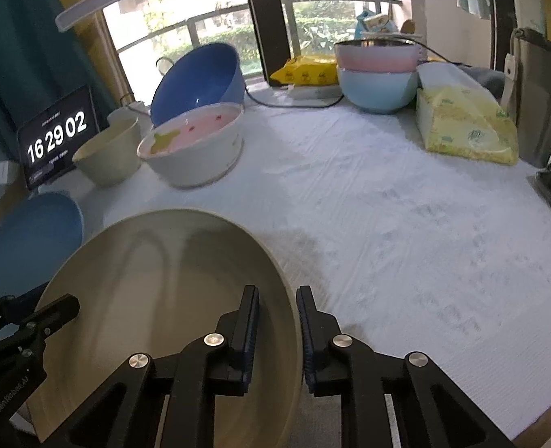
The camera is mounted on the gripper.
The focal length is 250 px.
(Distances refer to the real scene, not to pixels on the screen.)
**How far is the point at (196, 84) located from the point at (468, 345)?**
469 millimetres

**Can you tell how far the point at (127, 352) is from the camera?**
124 millimetres

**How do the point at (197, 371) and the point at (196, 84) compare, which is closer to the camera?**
The point at (197, 371)

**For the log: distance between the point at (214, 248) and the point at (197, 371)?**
95 millimetres

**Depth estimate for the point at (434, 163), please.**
204 millimetres

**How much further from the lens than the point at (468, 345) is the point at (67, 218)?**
113 millimetres

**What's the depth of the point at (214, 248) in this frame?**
151 millimetres

